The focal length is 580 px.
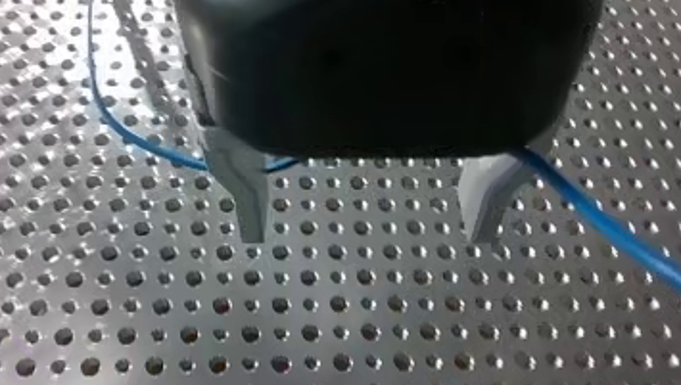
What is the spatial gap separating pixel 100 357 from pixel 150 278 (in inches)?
1.66

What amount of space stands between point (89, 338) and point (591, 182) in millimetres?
275

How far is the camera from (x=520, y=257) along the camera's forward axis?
30.3cm

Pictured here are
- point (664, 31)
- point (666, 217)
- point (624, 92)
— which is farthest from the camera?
point (664, 31)

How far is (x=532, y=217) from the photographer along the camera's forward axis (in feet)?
1.041

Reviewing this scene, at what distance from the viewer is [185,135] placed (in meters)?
0.330

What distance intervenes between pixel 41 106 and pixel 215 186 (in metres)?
0.117

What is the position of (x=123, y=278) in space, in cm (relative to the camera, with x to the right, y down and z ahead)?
(-10.6, 4.2, 28.1)

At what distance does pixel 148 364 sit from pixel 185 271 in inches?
1.87

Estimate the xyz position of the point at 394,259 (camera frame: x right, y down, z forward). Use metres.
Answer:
(0.027, 0.034, 0.296)

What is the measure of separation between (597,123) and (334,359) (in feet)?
0.705

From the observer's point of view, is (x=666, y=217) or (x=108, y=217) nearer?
(x=108, y=217)

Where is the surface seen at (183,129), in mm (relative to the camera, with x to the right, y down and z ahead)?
(-90, -36, 332)

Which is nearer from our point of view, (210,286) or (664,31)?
(210,286)

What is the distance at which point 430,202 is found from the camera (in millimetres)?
318

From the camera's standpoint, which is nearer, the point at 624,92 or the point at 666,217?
the point at 666,217

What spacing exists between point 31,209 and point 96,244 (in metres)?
0.043

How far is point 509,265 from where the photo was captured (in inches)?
11.83

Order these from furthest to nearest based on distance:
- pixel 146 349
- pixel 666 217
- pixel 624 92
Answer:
1. pixel 624 92
2. pixel 666 217
3. pixel 146 349

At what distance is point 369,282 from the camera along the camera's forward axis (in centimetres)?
29.2

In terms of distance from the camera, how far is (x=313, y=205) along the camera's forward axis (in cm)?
31.1

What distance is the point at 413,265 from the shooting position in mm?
296

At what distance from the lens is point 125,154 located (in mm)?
319
